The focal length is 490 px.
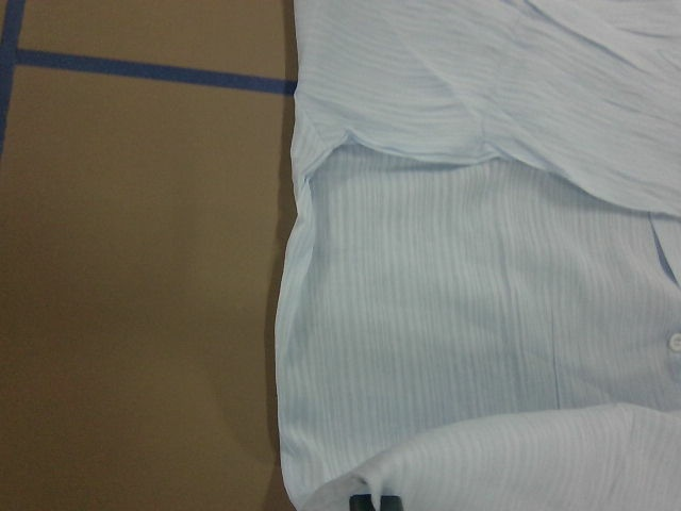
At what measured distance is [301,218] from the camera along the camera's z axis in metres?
0.287

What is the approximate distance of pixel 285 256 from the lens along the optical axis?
0.942 ft

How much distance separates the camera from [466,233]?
31.6cm

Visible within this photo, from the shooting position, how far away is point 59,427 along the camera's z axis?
258mm

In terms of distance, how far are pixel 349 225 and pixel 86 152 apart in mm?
157

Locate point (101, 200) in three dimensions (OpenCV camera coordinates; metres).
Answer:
(-0.135, -0.033, 0.279)

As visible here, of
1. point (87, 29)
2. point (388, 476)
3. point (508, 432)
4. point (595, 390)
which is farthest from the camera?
point (595, 390)

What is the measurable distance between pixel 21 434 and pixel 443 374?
23.2 centimetres

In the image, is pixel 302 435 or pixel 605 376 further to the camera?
pixel 605 376

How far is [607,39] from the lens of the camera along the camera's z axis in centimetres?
35.7

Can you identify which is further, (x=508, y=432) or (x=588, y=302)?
(x=588, y=302)

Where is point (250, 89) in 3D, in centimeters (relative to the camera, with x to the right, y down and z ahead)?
(-5.6, -10.4, 30.6)

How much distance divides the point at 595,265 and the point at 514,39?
16.4 centimetres

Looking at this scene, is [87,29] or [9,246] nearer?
[9,246]

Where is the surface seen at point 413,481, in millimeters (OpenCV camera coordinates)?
(25, 76, 169)

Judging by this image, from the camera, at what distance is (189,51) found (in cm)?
30.2

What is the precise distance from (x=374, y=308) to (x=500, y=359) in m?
0.086

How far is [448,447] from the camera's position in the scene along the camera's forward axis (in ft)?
0.598

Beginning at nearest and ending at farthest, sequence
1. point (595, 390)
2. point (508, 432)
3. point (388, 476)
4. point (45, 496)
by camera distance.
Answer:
point (388, 476) < point (508, 432) < point (45, 496) < point (595, 390)

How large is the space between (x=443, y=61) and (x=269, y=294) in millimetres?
191

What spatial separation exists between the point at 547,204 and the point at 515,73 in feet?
0.303

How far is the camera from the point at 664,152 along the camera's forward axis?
1.148 feet

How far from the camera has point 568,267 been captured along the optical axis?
32.3 cm
